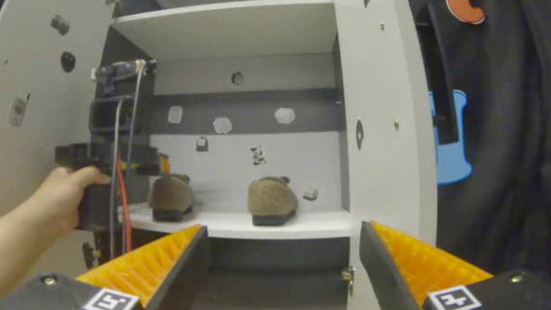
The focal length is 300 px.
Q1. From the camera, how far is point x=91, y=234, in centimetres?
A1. about 46.7 cm

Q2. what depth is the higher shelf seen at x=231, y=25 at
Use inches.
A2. about 22.5 in

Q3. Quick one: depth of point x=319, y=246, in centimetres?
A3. about 70.0 cm

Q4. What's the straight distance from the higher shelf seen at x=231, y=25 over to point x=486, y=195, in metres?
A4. about 0.932 m

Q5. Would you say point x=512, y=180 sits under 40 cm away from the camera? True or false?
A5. false

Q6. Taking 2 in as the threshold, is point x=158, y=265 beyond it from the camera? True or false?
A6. true

